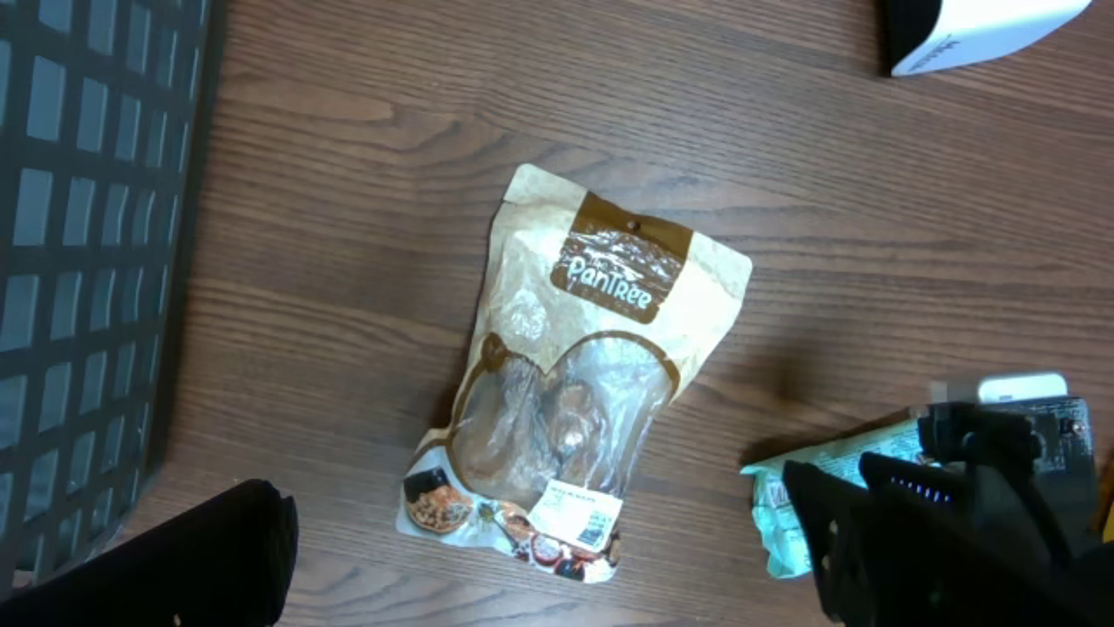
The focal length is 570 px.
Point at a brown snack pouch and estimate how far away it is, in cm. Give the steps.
Position in the image: (613, 288)
Edge pixels: (502, 551), (636, 216)
Size in the image = √((636 − 502)² + (551 − 216)²) = 361 px
Real size ≈ 21.4 cm
Depth = focal length × real size ÷ size in the image = 570 × 21.4 ÷ 361 = 33.8 cm
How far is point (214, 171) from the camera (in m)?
0.328
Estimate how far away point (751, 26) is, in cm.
34.3
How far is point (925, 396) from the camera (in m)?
0.375
